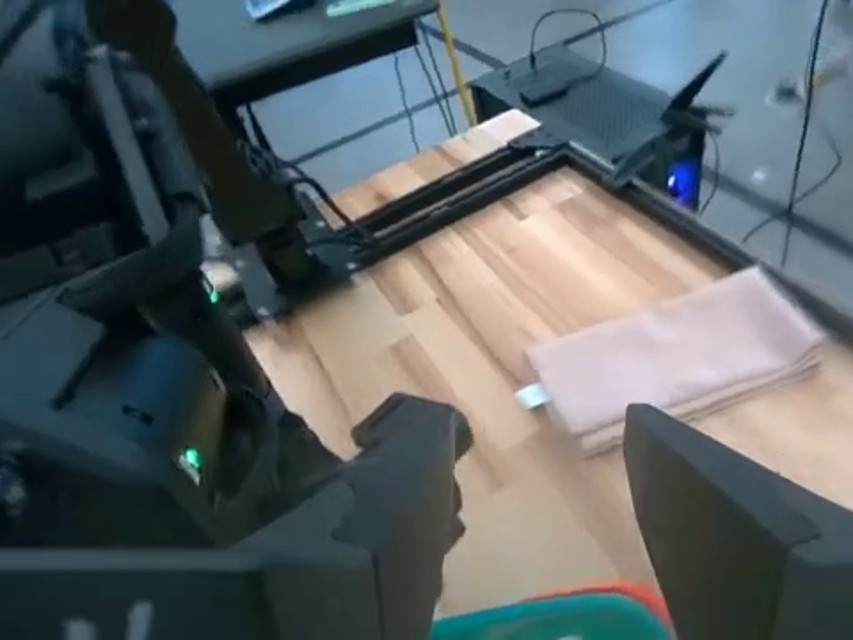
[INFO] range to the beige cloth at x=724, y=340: 50.6 centimetres
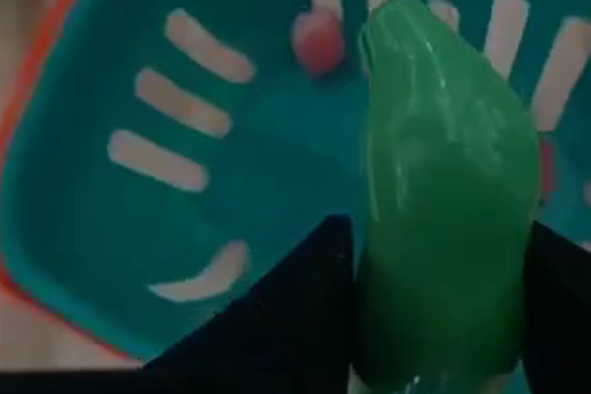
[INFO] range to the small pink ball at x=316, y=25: 25.5 centimetres
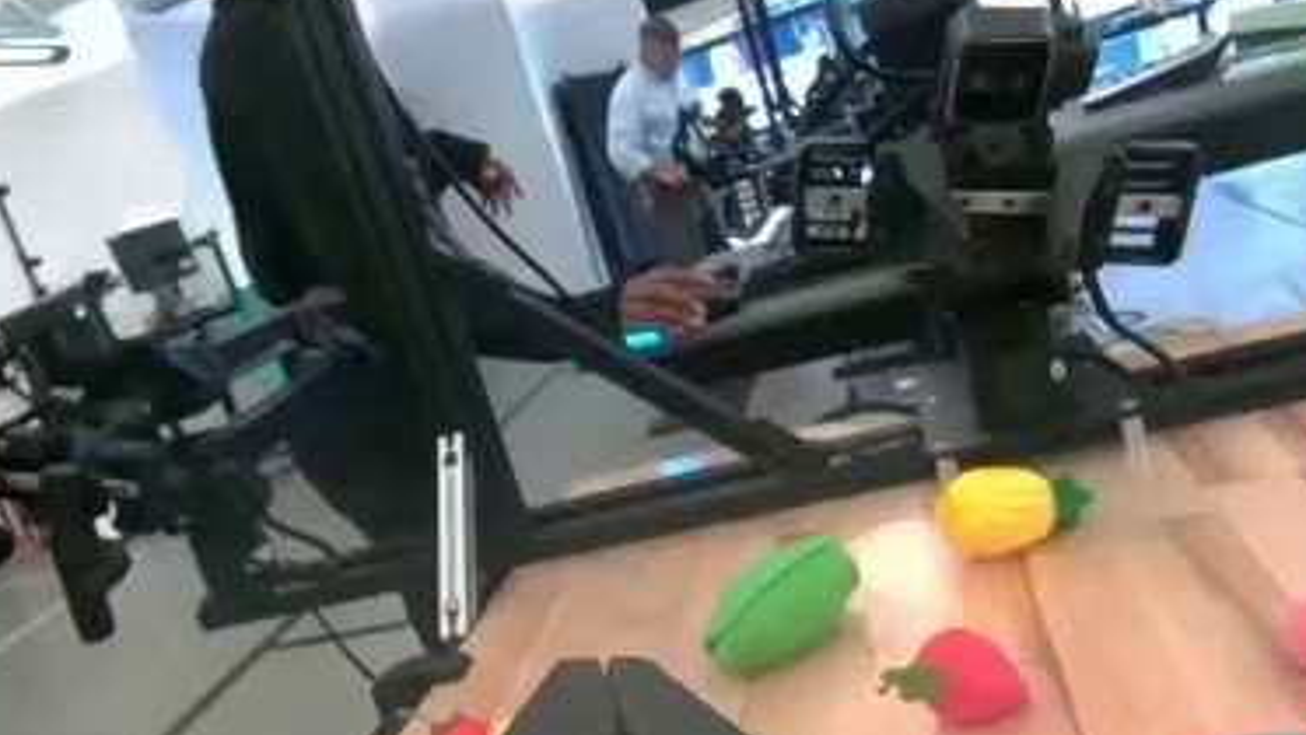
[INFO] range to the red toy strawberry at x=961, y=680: 45.1 centimetres
